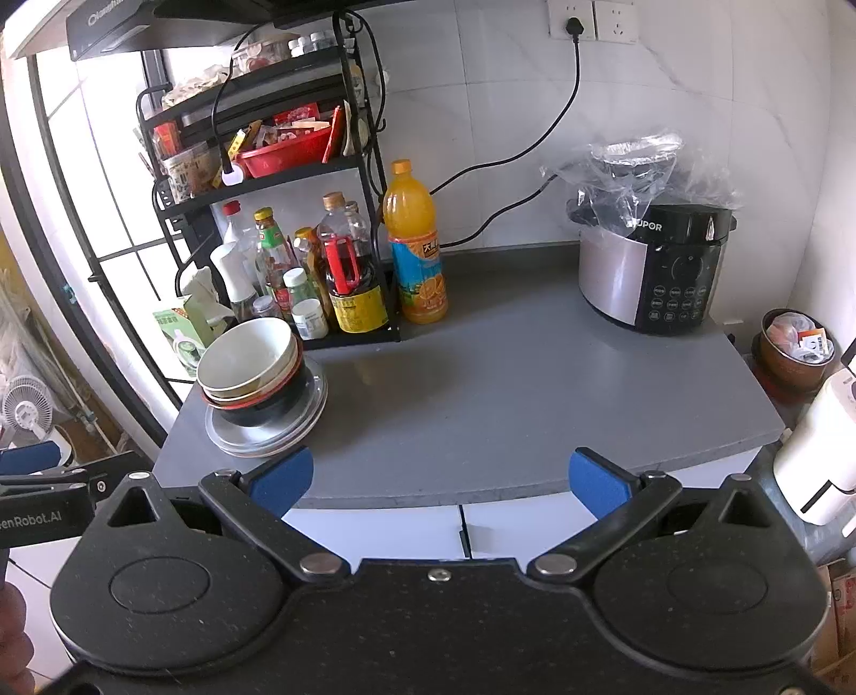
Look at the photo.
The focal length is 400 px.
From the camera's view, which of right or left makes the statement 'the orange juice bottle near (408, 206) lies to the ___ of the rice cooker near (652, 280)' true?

left

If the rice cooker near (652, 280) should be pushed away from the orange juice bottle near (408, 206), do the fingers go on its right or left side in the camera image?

left

